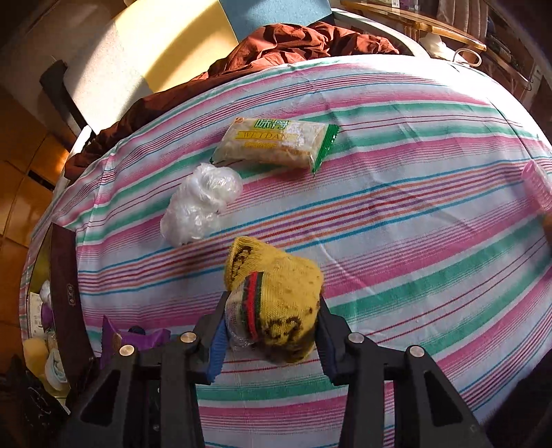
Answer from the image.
Q1. How much deeper does the point at (109, 240) sit in the image than the point at (227, 207)?
A1. 30 millimeters

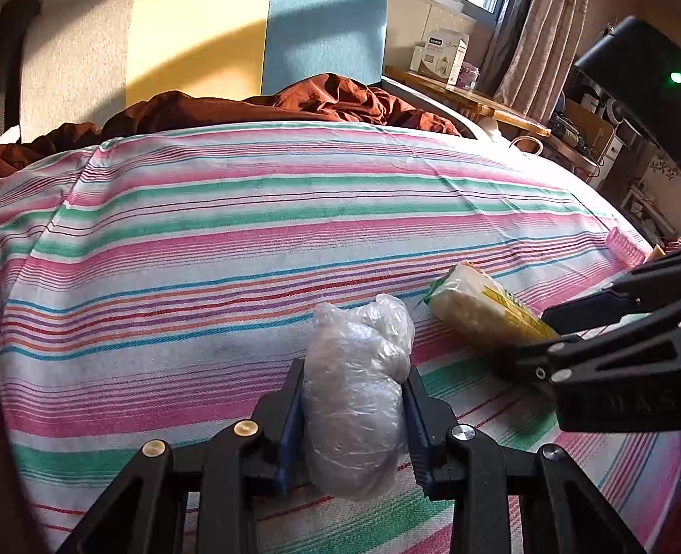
Q2. How much deeper does the point at (567, 89) sit in the image than the point at (175, 121)?
A2. 1171 millimeters

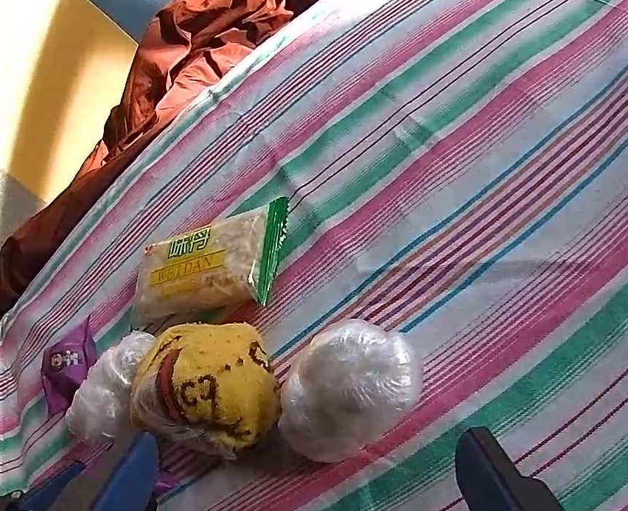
Q3. How much deeper does the point at (91, 15) sit in the image than the point at (391, 47)?
A3. 407 millimeters

